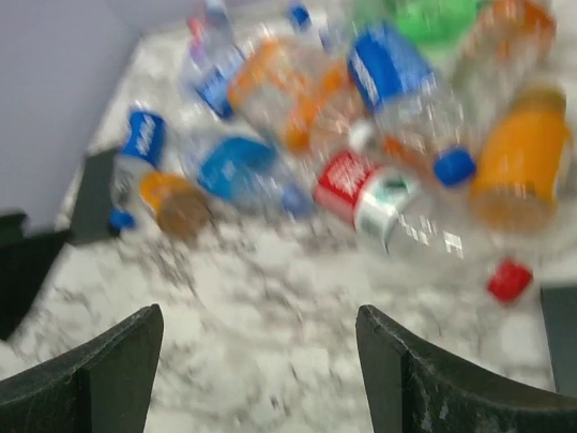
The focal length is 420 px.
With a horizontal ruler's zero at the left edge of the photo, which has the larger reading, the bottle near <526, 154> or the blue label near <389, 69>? the bottle
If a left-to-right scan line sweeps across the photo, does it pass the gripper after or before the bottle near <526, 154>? before
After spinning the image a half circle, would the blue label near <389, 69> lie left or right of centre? left
